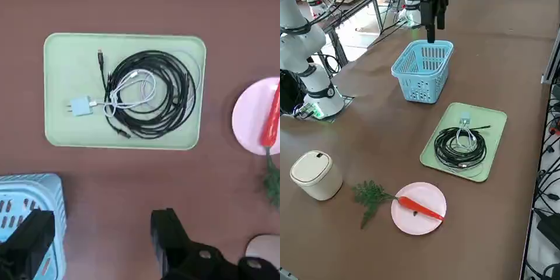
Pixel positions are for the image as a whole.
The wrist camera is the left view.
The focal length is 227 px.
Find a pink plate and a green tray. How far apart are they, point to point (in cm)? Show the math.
Pink plate: at (248, 125), depth ≈ 55.0 cm
Green tray: at (64, 64), depth ≈ 53.8 cm
Difference across the image ≈ 46.8 cm
Depth difference = 55.0 − 53.8 = 1.2 cm
Distance = √(difference across the image² + depth difference²) = √(46.8² + 1.2²) = 46.8 cm
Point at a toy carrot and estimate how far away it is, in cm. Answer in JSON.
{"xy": [274, 111], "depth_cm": 52.8}
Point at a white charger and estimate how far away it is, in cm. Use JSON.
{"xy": [80, 106], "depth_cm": 55.0}
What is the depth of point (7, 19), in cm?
52.3
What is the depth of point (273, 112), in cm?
53.0
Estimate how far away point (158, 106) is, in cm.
54.9
